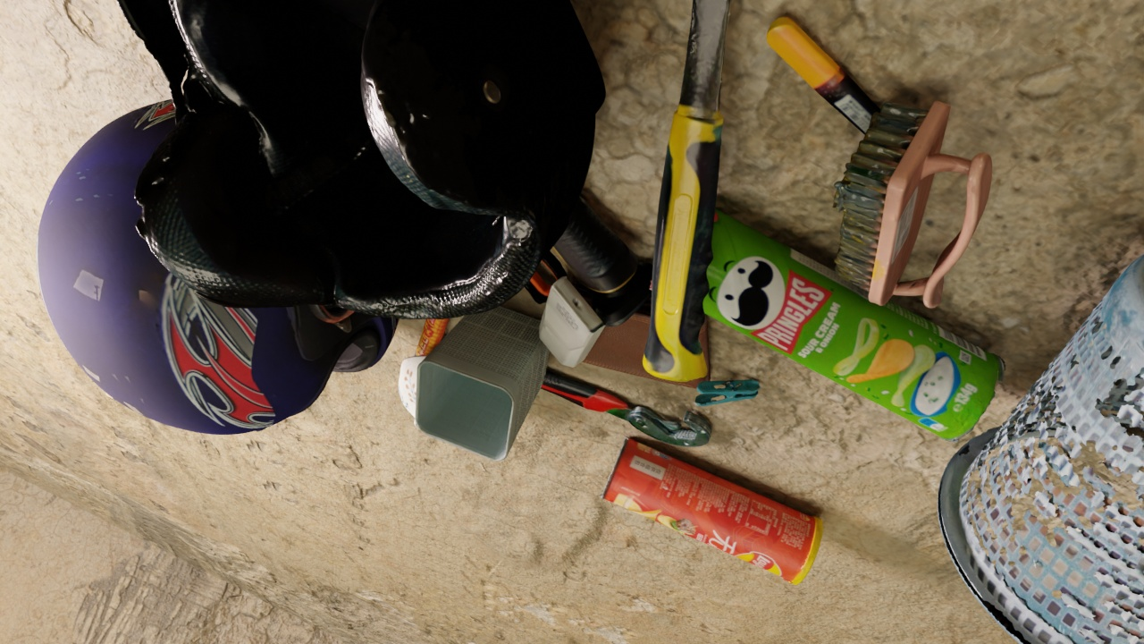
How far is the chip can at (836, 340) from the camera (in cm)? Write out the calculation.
Edges: (710, 262), (987, 405)
Real size across the view ≈ 21.6 cm
Size in pixels = √((987 − 710)² + (405 − 262)²) = 312 px
Focal length ≈ 820 px
Distance from the camera = focal length × real size / size in pixels = 820 × 21.6 / 312 = 56.8 cm
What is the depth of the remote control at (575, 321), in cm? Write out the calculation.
Edges: (548, 293), (592, 348)
Real size across the view ≈ 5.6 cm
Size in pixels = √((592 − 548)² + (348 − 293)²) = 70 px
Distance from the camera = focal length × real size / size in pixels = 820 × 5.6 / 70 = 65.6 cm
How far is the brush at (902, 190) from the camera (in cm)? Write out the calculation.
Edges: (936, 101), (936, 307)
Real size across the view ≈ 12.1 cm
Size in pixels = 307 − 101 = 206 px
Distance from the camera = focal length × real size / size in pixels = 820 × 12.1 / 206 = 48.2 cm
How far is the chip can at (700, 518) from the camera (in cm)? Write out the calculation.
Edges: (614, 467), (815, 555)
Real size across the view ≈ 22.3 cm
Size in pixels = √((815 − 614)² + (555 − 467)²) = 219 px
Distance from the camera = focal length × real size / size in pixels = 820 × 22.3 / 219 = 83.5 cm
